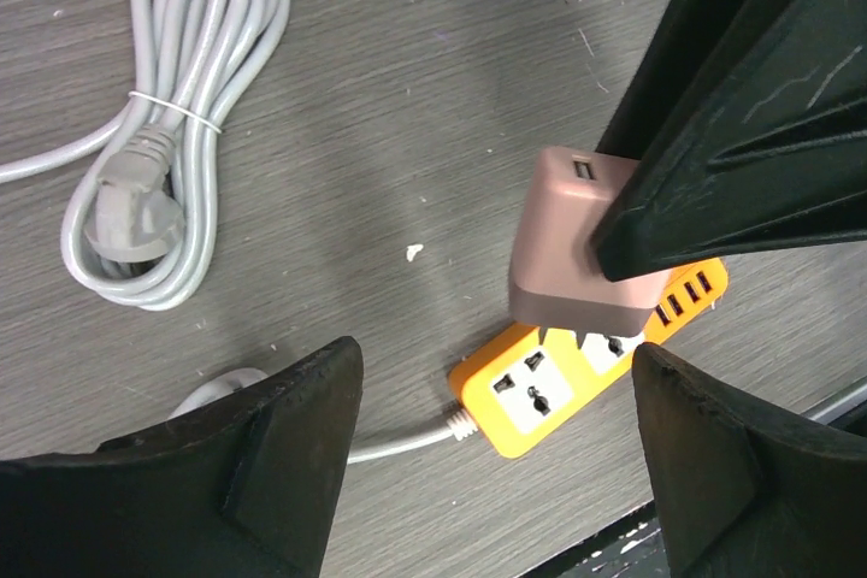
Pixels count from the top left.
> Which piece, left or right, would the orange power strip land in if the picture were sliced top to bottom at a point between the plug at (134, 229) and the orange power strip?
right
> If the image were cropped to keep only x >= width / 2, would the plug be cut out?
yes
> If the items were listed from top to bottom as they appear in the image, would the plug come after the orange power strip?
no
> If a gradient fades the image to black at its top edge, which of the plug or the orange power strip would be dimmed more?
the plug
